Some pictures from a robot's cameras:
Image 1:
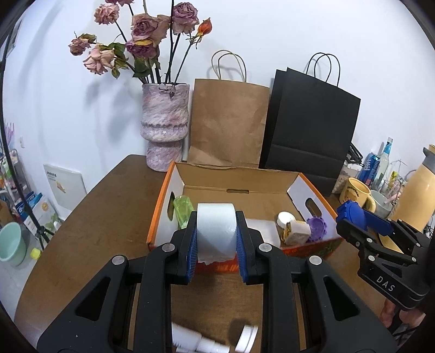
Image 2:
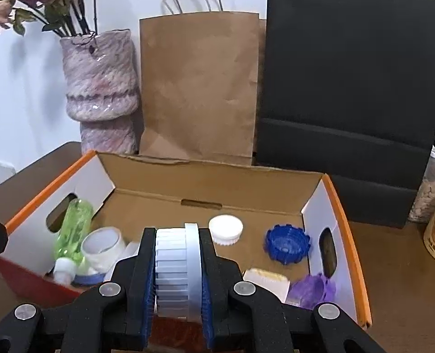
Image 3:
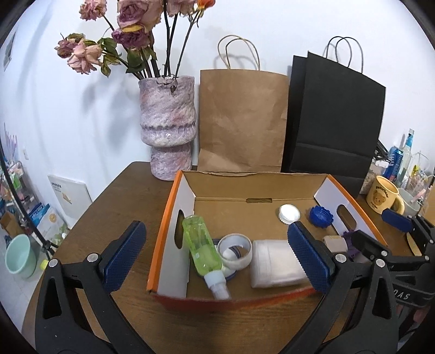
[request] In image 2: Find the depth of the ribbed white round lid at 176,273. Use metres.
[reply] 0.089 meters.
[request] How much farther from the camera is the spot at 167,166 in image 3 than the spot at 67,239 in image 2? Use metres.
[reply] 0.117 meters.
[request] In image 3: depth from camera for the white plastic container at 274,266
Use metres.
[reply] 0.169 meters.
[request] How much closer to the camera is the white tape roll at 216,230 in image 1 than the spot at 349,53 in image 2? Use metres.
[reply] 0.186 meters.
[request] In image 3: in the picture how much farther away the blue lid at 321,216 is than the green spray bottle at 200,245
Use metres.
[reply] 0.070 meters.
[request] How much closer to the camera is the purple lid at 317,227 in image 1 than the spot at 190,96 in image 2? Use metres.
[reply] 0.133 meters.
